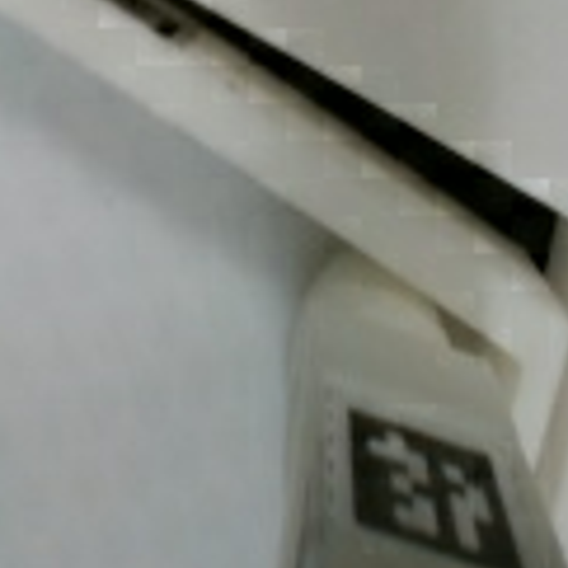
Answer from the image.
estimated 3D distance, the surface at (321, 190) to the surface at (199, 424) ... 0.05 m
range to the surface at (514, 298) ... 0.12 m
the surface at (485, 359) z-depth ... 0.12 m
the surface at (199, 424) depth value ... 0.15 m
